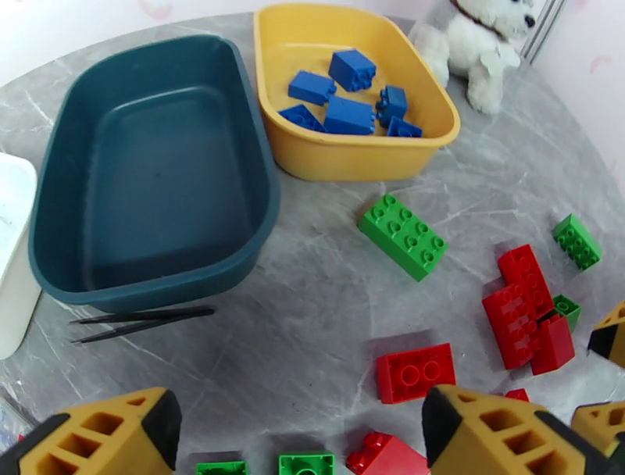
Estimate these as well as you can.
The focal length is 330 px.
End to end, the small green brick at <406, 240> spans about 6.1cm.
Between the small green brick at <406, 240> and the yellow tray, the one closer to the camera is the small green brick.
The depth at the red lego at <406, 375> is 18.7cm.
The depth of the blue brick at <352, 69> is 29.3cm.
The red lego at <406, 375> and the small green brick at <406, 240> sit about 9.3cm from each other.
